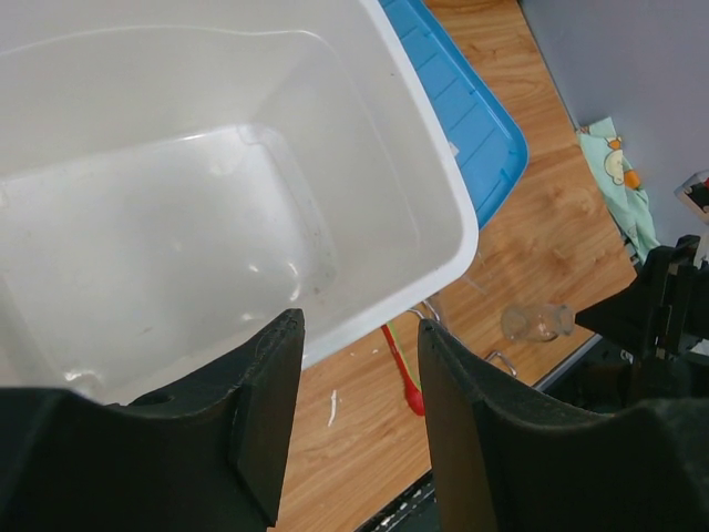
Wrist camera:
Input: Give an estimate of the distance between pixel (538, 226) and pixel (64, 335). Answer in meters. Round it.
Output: About 0.56 meters.
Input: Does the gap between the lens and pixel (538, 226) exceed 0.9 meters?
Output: No.
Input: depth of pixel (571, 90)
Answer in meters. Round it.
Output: About 0.75 meters.
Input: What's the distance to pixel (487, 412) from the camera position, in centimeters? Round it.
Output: About 7 centimeters.
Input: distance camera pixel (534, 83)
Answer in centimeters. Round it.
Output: About 65 centimeters.
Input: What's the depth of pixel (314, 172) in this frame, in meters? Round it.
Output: About 0.43 meters.
